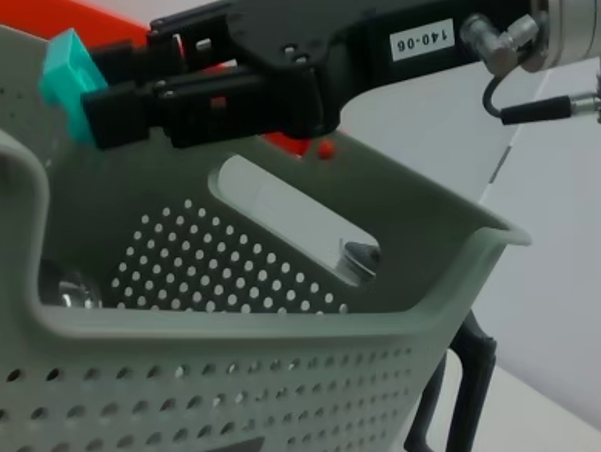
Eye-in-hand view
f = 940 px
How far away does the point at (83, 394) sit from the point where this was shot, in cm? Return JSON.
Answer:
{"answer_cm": 21.4}
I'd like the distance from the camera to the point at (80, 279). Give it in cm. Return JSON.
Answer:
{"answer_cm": 45.8}
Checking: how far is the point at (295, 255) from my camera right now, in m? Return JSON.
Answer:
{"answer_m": 0.470}
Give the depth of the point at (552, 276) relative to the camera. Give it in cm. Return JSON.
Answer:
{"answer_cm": 97.9}
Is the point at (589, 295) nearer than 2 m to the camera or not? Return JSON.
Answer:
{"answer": true}
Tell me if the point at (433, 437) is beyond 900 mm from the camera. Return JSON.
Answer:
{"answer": false}
